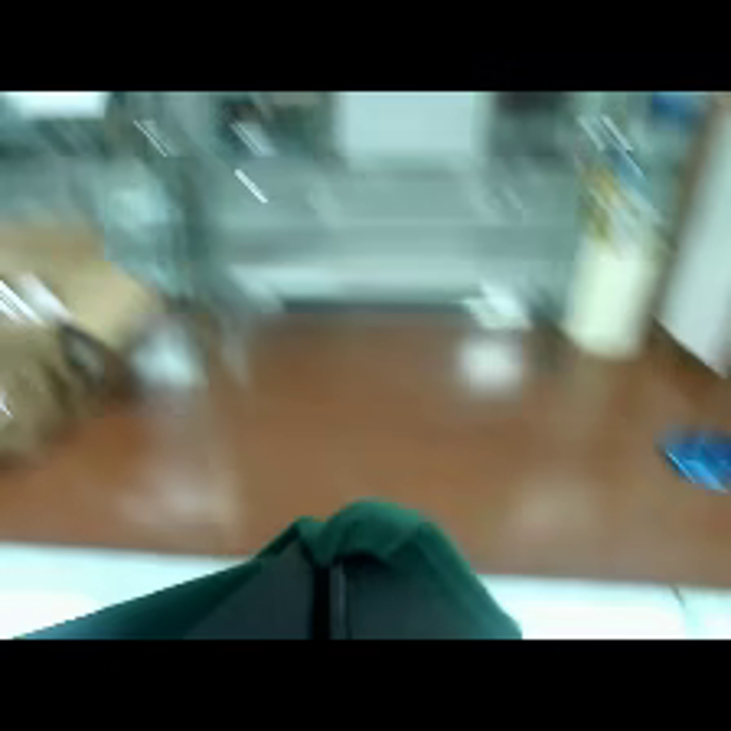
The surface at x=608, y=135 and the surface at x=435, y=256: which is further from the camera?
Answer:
The surface at x=435, y=256
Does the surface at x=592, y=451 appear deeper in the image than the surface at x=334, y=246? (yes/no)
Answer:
No
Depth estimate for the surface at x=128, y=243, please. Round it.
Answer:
Approx. 131 cm
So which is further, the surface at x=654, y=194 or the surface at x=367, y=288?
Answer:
The surface at x=367, y=288
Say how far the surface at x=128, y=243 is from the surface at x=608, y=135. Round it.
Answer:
Approx. 80 cm
